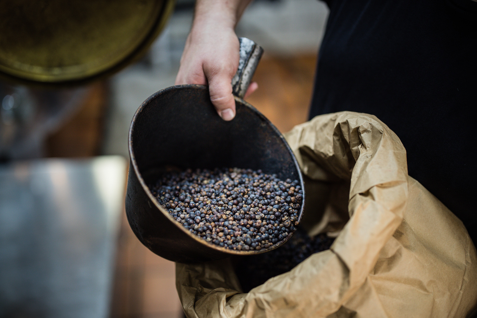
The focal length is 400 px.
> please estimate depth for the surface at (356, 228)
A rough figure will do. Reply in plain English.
That's 36 cm.
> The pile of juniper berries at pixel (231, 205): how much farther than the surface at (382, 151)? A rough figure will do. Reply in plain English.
6 cm farther.
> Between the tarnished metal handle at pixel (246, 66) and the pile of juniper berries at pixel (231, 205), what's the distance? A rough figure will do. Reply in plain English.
It's about 17 cm.
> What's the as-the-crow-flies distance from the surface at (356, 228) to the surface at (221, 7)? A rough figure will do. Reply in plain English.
Around 32 cm, point to point.
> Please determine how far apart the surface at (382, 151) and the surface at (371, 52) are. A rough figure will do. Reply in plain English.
The distance is about 15 cm.
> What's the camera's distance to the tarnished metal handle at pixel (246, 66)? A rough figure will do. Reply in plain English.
50 cm.
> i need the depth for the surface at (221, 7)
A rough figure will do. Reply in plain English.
51 cm from the camera.
